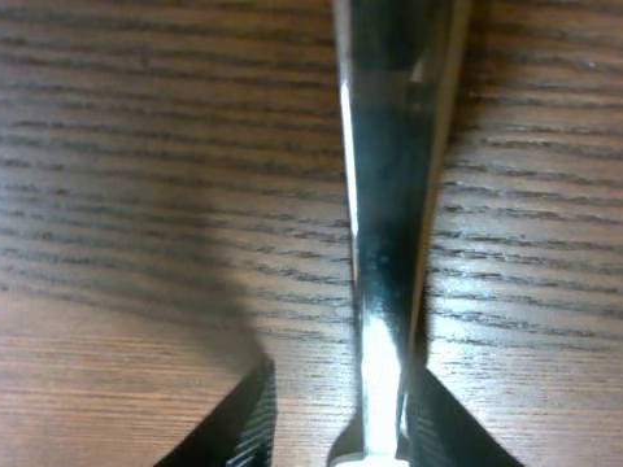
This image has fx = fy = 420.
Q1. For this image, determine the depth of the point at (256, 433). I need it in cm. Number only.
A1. 7.7

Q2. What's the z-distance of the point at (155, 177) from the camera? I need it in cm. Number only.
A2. 6.8

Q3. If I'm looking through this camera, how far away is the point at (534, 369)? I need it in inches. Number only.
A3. 3.6

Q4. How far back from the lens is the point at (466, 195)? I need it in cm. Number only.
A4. 6.7

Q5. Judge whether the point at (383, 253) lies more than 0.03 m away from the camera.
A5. yes

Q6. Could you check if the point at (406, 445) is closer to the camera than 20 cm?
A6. yes

